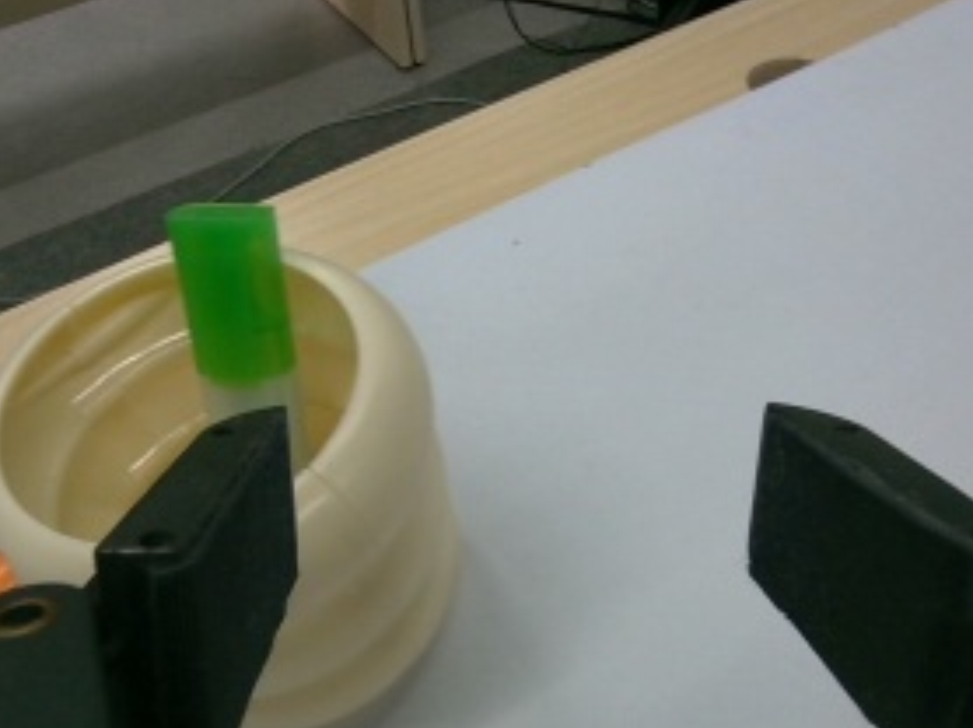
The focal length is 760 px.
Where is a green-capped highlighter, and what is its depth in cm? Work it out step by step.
Position in the image: (222, 236)
Opposite edges: (192, 345), (293, 330)
Apparent span = √((293 - 192)² + (345 - 330)²) = 102 px
Actual span ≈ 2.4 cm
Distance = focal length · actual span / apparent span = 760 · 2.4 / 102 = 17.9 cm
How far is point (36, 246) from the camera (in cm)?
143.7
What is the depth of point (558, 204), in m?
0.336
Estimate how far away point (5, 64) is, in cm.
185.5
